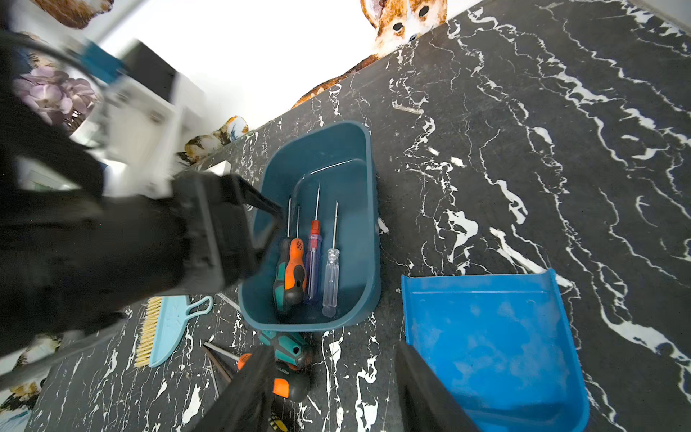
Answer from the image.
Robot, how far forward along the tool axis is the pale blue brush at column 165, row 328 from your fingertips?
I'd say 22 cm.
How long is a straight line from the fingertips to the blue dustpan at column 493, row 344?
About 18 cm straight-line.
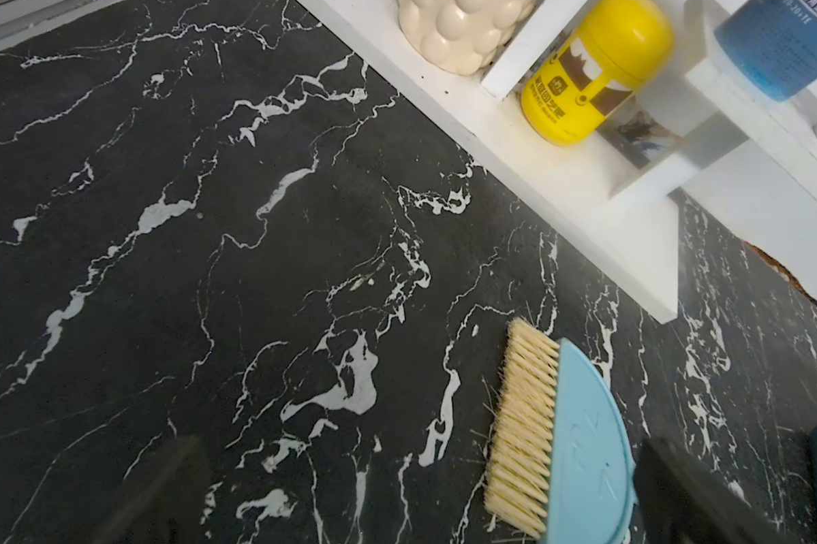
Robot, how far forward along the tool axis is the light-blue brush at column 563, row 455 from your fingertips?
I'd say 11 cm.
